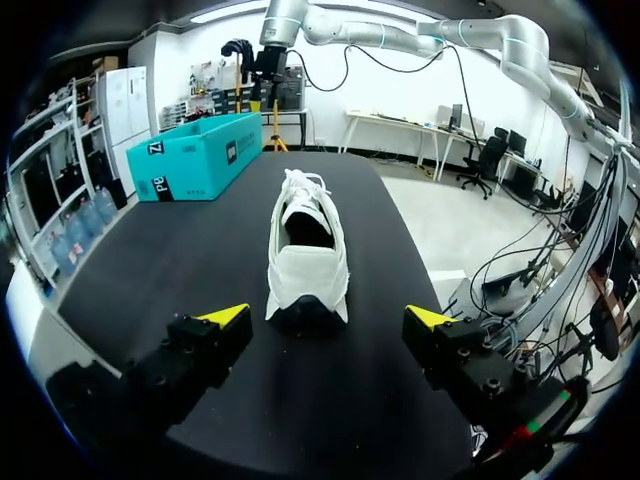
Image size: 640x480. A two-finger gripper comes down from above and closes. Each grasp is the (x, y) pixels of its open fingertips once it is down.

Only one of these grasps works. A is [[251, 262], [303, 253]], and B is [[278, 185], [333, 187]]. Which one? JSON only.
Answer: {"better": "A", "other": "off_balance"}

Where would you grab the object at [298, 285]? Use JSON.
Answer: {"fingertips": [[269, 228], [342, 228]]}

